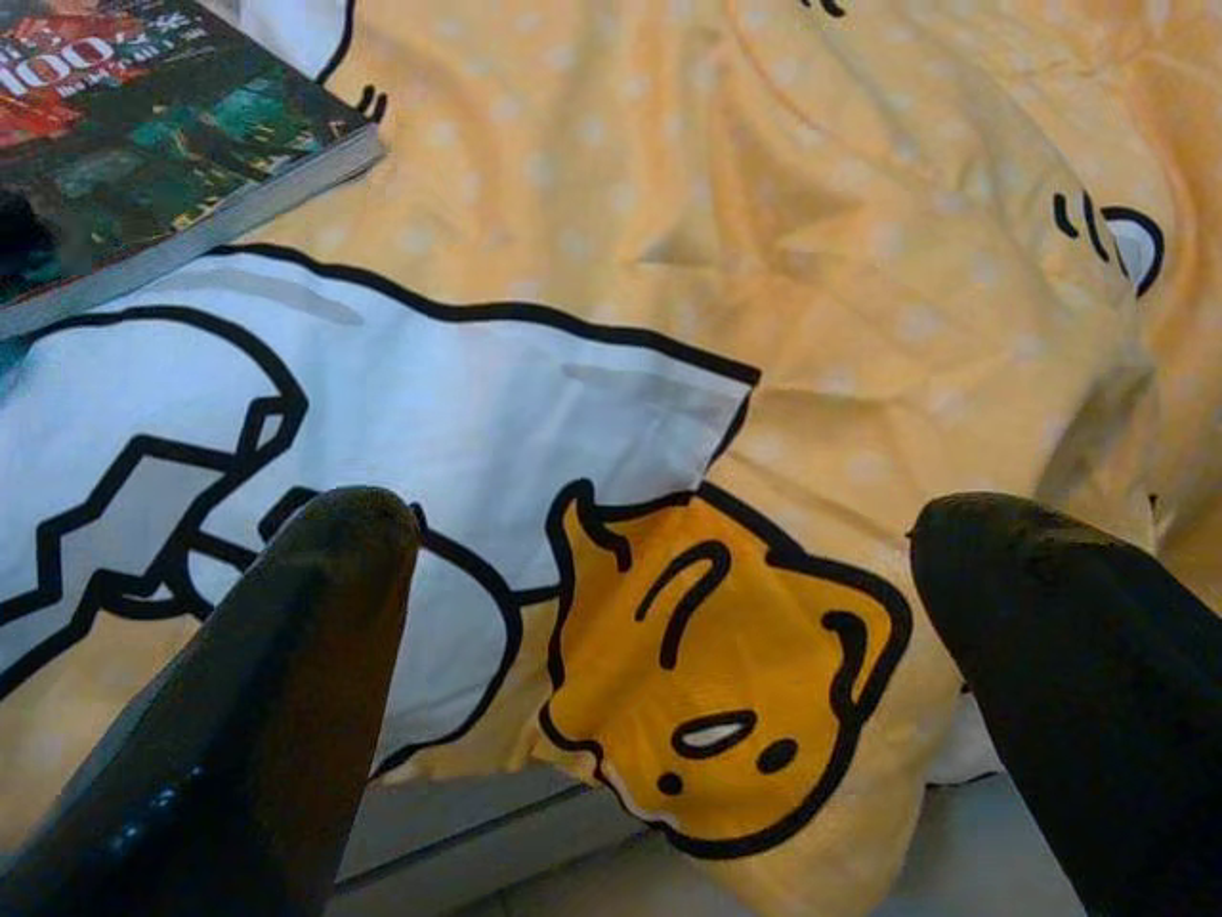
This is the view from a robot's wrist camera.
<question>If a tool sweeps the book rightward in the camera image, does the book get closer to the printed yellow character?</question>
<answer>yes</answer>
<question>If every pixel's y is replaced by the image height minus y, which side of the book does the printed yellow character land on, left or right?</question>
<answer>right</answer>
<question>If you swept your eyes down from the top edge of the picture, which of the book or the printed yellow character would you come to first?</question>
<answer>the book</answer>
